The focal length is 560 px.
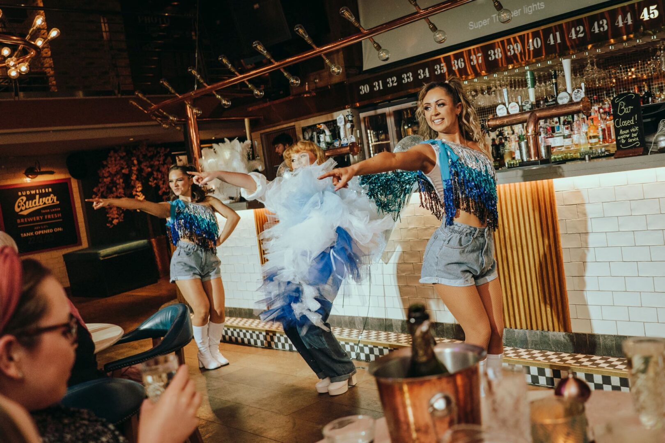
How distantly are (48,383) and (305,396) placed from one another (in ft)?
9.70

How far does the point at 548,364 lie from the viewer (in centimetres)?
330

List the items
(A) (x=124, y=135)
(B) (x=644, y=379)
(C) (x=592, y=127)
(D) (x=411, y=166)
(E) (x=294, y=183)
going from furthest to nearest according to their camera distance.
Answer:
(A) (x=124, y=135) > (C) (x=592, y=127) > (E) (x=294, y=183) > (D) (x=411, y=166) > (B) (x=644, y=379)

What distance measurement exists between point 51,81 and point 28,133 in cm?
137

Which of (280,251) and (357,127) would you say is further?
(357,127)

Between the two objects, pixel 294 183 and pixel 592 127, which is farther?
pixel 592 127

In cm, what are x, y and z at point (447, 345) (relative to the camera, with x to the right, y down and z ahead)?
(21, 23, 105)

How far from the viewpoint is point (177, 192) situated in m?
4.53

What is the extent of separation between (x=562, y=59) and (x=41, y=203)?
983cm

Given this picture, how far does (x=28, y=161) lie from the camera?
10938 mm

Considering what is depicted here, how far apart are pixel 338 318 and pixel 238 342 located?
1.20 m

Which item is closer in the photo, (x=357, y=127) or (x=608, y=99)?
(x=608, y=99)

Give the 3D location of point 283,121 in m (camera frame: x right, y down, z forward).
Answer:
(-0.67, -1.39, 7.75)

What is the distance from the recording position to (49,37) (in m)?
4.09

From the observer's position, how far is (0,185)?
34.7 ft

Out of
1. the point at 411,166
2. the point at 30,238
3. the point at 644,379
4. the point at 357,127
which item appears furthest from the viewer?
the point at 30,238

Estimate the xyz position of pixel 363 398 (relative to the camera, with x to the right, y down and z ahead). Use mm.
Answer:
(195, 1102, 3484)

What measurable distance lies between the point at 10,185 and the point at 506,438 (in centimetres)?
1182

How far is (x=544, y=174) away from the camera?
3.30 metres

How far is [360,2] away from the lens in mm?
6723

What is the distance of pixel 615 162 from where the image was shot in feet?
9.98

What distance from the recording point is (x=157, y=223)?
1171 centimetres

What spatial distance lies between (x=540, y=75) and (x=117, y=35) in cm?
712
